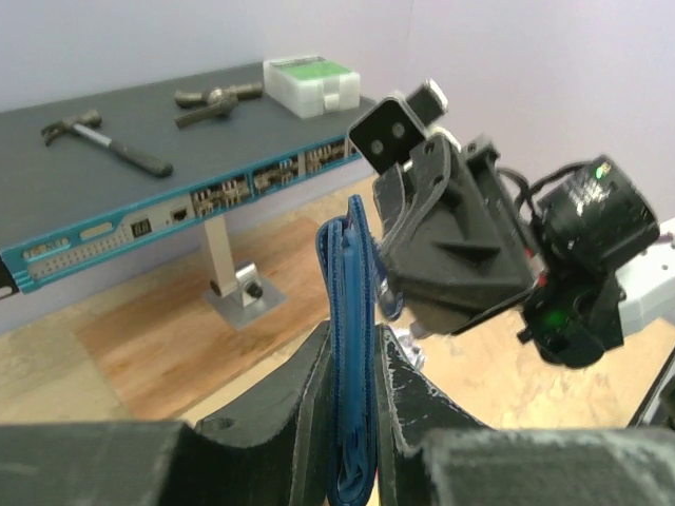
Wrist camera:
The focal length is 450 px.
**What distance separates the spot at [402, 222] from the camera? Tell me briefly.**
Around 200 millimeters.

**What distance separates the spot at [257, 31] from the camera? Tell me briefly.**
Around 725 millimeters.

**What distance separates the spot at [483, 36] from the camera? Tell me briefly.**
Around 833 millimeters.

**What distance separates the spot at [413, 293] from the camera? Tell me briefly.**
Around 179 millimeters.

**What distance separates the spot at [32, 312] from the camera? Tell me briefly.**
Around 709 millimeters.

**What distance separates the spot at [315, 382] from the camera? Tell me briefly.**
Around 94 millimeters.

